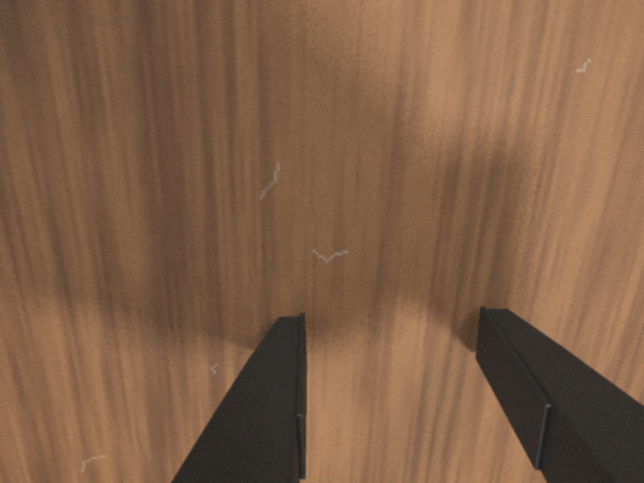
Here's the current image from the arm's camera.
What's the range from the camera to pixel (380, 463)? 0.135 m.
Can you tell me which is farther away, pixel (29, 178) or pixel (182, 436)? Pixel (182, 436).
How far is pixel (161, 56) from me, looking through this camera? 0.095 m.
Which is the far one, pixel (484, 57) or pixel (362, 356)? Pixel (362, 356).
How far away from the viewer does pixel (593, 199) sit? 0.107 m.
